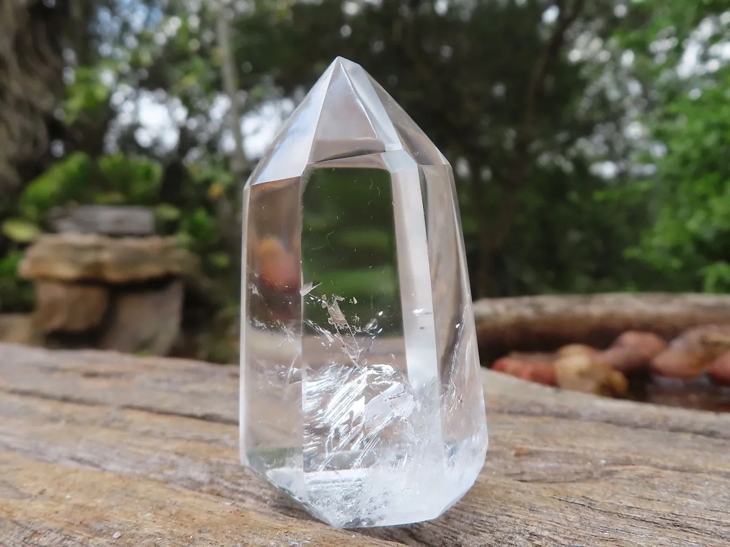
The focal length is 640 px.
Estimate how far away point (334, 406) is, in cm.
20.7
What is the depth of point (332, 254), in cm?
20.5
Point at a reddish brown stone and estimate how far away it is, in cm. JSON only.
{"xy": [589, 375], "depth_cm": 37.2}
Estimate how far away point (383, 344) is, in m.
0.21
